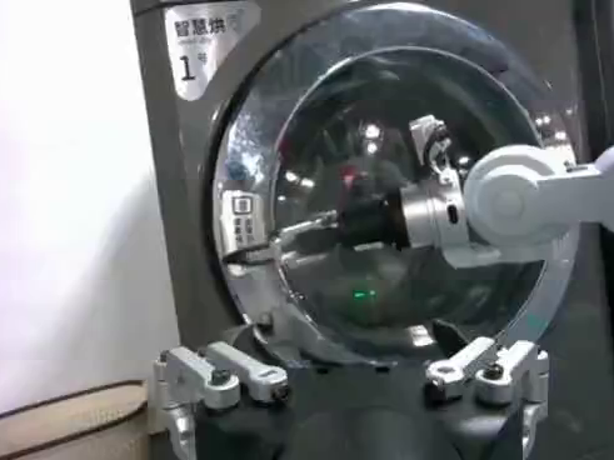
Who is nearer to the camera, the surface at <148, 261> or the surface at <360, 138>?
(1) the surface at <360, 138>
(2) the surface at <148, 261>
1
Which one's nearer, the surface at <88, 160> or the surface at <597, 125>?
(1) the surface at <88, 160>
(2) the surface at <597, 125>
2
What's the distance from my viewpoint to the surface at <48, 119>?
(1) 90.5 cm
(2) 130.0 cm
2
